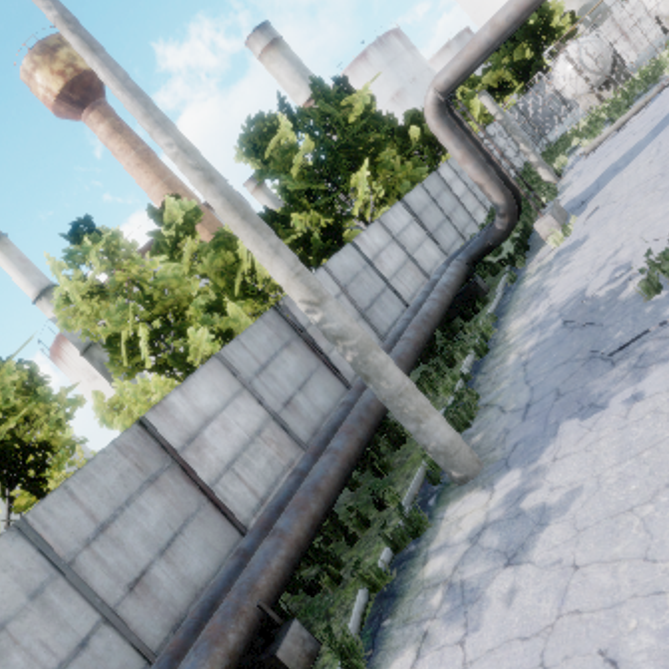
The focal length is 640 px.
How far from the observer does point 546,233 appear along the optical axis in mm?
17911

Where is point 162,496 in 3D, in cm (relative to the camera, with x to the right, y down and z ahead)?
(-298, 282, 1075)

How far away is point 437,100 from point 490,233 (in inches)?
154

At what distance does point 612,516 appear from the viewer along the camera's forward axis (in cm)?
568

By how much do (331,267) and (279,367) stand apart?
526 centimetres

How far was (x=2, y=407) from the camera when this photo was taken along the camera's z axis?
1164cm

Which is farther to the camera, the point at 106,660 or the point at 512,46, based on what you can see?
the point at 512,46

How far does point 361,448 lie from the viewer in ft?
34.1

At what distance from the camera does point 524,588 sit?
571cm

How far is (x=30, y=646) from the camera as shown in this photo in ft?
26.6

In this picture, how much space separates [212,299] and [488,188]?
837 cm

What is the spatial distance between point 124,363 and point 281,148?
12.6 metres

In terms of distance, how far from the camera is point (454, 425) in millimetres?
10247

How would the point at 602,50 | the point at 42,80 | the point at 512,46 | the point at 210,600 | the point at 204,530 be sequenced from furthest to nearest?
the point at 42,80 > the point at 512,46 > the point at 602,50 > the point at 204,530 > the point at 210,600

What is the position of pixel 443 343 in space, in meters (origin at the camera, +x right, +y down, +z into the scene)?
(2.70, 0.28, 16.05)

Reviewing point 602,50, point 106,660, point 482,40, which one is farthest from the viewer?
point 602,50

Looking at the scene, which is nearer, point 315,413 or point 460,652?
point 460,652

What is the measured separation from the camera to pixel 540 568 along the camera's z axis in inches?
228

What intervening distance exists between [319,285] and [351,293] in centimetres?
1095

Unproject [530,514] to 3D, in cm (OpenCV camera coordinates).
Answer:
(209, 194, 670)

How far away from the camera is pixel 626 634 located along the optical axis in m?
4.43

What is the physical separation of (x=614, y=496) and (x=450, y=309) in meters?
13.0

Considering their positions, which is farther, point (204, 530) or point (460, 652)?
point (204, 530)
